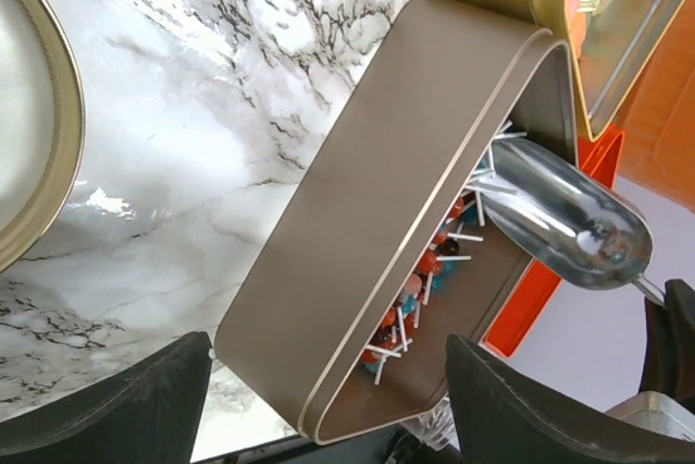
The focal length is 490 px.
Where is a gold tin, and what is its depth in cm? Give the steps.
Location: (457, 67)
Edges: (296, 427), (530, 24)
Apparent span = √((530 - 296)² + (427 - 24)²) = 466 px
True span ≈ 17.0 cm
Distance from the camera = focal length · true span / apparent span = 490 · 17.0 / 466 = 17.9 cm
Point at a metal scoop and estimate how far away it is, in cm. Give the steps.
Location: (574, 225)
Edges: (548, 266), (601, 187)
Apparent span = √((601 - 548)² + (266 - 187)²) = 95 px
True span ≈ 5.4 cm
Distance from the camera = focal length · true span / apparent span = 490 · 5.4 / 95 = 27.9 cm
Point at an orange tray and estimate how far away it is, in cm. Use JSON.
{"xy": [599, 156], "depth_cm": 33.8}
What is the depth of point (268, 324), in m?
0.20
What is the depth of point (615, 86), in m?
0.30
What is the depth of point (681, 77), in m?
0.44
